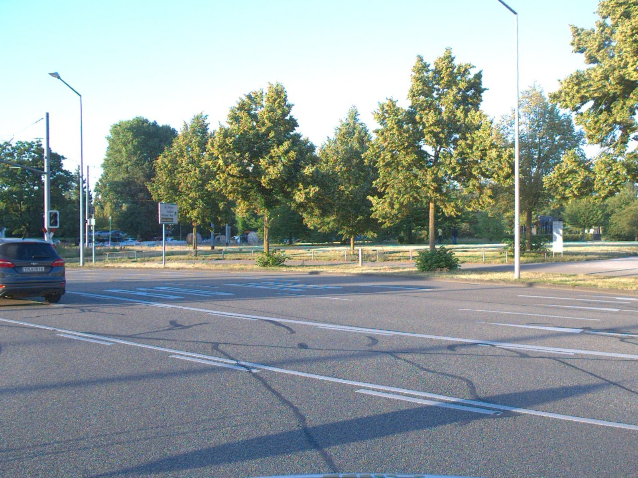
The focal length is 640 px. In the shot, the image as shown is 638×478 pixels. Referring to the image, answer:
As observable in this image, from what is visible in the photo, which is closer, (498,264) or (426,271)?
(426,271)

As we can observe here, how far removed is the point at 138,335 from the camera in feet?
32.9

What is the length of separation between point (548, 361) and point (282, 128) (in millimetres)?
28392

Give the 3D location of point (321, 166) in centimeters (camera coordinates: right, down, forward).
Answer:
(13, -436, 4056)

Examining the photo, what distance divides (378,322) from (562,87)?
48.1 feet

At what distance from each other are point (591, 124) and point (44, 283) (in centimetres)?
1718

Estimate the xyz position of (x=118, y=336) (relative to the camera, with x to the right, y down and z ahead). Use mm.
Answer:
(-3055, 1422, 9943)

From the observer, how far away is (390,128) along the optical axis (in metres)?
26.1

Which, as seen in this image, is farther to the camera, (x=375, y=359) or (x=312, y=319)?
(x=312, y=319)

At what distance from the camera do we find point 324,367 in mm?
7537

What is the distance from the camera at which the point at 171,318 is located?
12.3 metres

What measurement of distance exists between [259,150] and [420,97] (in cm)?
982

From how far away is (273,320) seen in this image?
39.4ft

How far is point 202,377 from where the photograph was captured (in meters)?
7.02

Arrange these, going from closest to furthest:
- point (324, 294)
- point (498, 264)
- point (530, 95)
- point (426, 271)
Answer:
1. point (324, 294)
2. point (426, 271)
3. point (498, 264)
4. point (530, 95)

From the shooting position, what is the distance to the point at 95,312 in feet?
43.7

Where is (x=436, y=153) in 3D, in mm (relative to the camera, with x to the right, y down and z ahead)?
(5227, -3662, 28604)

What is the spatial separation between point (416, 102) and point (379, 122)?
1739mm

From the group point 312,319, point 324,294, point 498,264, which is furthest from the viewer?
point 498,264

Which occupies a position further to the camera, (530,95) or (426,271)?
(530,95)

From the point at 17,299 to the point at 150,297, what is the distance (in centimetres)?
351

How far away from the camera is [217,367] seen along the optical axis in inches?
296

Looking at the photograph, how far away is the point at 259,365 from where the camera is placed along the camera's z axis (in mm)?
7670
